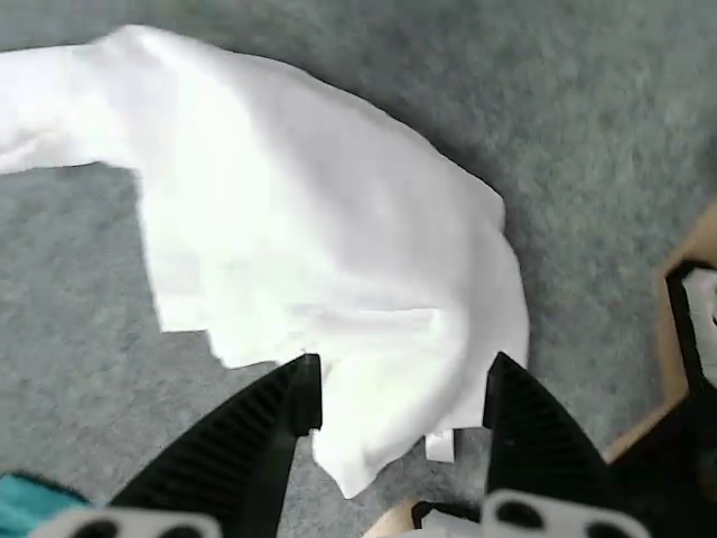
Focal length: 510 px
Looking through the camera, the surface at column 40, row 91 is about 26.2 cm away.
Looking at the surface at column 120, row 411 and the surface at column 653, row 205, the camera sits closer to the surface at column 653, row 205.
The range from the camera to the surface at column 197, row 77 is 25.4 cm.
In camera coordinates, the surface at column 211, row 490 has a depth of 8.2 cm.
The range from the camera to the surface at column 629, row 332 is 25.2 cm.
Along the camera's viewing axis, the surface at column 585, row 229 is 24.8 cm out.
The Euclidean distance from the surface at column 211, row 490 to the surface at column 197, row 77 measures 22.1 cm.
